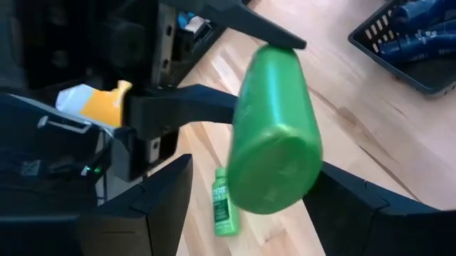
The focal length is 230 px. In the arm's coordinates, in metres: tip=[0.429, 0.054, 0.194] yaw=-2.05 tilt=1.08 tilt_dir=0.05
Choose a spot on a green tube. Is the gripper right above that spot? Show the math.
Green tube: pixel (274, 160)
Spot straight below the gripper: (371, 214)
Offset right in the image ≈ 0.029 m (measured parallel to the ground, though from here the point appears left of the landing spot)
Offset up in the image ≈ -0.012 m (measured parallel to the ground, though from here the point appears above the landing spot)
Image right, in the arm's axes = (cos(yaw), sin(yaw)) = (cos(-2.05), sin(-2.05)) = (-0.461, -0.887)
Image up, in the arm's axes = (-sin(yaw), cos(yaw)) = (0.887, -0.461)
Move = offset right · image right + offset up · image up = 0.029 · (-0.461, -0.887) + (-0.012) · (0.887, -0.461) = (-0.024, -0.020) m
Target = tip + move = (0.429, 0.054) + (-0.024, -0.020) = (0.405, 0.034) m
Distance to move = √((-0.024)² + (-0.020)²) = 0.031 m
Lined up (within 0.02 m)? 0.031 ≥ 0.02, so no
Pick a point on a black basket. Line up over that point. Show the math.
Black basket: pixel (429, 74)
Spot straight below the gripper: (371, 214)
Offset right in the image ≈ 0.091 m
Offset up in the image ≈ 0.130 m
Image right, in the arm's axes = (cos(yaw), sin(yaw)) = (cos(-2.05), sin(-2.05)) = (-0.461, -0.887)
Image up, in the arm's axes = (-sin(yaw), cos(yaw)) = (0.887, -0.461)
Move = offset right · image right + offset up · image up = 0.091 · (-0.461, -0.887) + 0.130 · (0.887, -0.461) = (0.073, -0.141) m
Target = tip + move = (0.429, 0.054) + (0.073, -0.141) = (0.502, -0.087) m
Distance to move = √(0.073² + (-0.141)²) = 0.159 m
Lined up before moving (within 0.02 m)? 0.159 ≥ 0.02, so no
